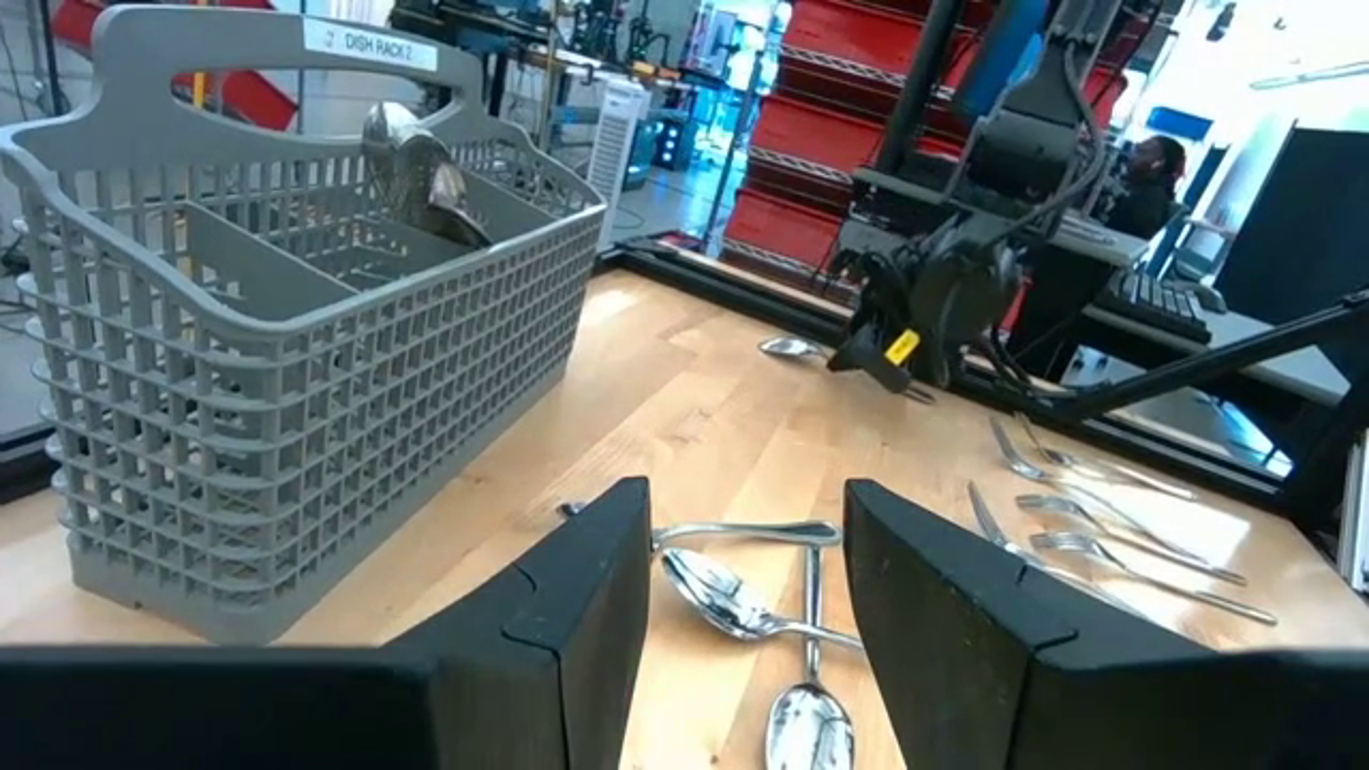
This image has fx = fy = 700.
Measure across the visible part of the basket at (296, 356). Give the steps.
True size ≈ 20.3 cm
Opposite edges: (82, 110), (430, 493)
Size in pixels = sqrt((430 - 82)^2 + (493 - 110)^2) = 517 px
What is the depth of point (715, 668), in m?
0.308
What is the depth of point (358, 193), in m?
0.379
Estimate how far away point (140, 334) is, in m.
0.198
